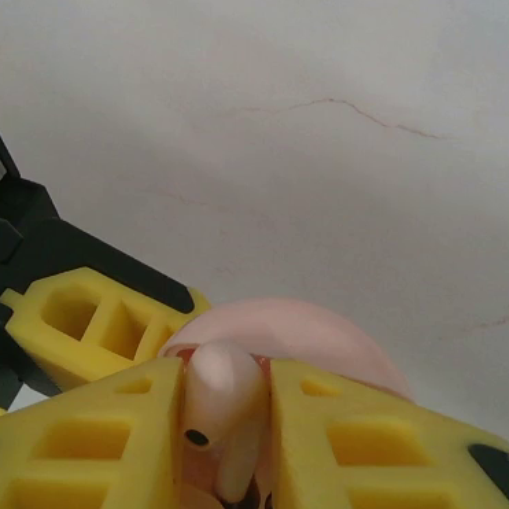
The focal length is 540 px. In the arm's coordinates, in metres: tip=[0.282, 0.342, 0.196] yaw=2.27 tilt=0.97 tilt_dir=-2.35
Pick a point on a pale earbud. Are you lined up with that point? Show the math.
Pale earbud: at (220, 376)
Where the gripper would land if lowered straight down: (227, 386)
Offset right in the picture ≈ 0.001 m
Offset up in the picture ≈ -0.001 m
Picture right, in the arm's axes = (cos(yaw), sin(yaw)) = (cos(2.27), sin(2.27)) = (-0.644, 0.765)
Picture up, in the arm's axes = (-sin(yaw), cos(yaw)) = (-0.765, -0.644)
Move = offset right * picture right + offset up * picture up = 0.001 * (-0.644, 0.765) + (-0.001) * (-0.765, -0.644) = (0.000, 0.001) m
Target = tip + move = (0.282, 0.342) + (0.000, 0.001) = (0.282, 0.343) m
Length of the move = sqrt(0.000^2 + 0.001^2) = 0.001 m
Lined up (within 0.02 m)? 0.001 < 0.02, so yes
